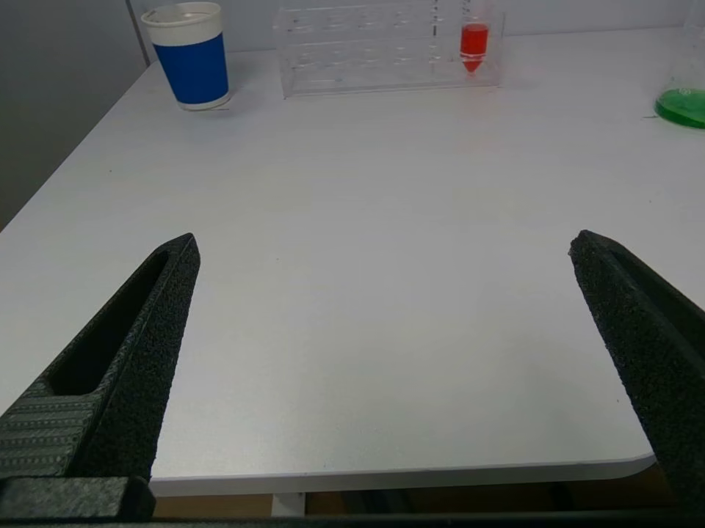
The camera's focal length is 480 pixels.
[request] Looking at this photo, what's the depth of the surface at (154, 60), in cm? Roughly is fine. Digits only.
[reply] 69
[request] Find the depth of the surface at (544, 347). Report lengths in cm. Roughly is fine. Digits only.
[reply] 25
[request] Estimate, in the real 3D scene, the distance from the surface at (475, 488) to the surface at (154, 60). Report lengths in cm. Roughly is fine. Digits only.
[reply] 71
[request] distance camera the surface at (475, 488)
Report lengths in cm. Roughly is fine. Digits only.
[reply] 23
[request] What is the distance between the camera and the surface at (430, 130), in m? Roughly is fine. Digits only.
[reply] 0.44
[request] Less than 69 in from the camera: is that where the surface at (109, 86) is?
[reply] yes
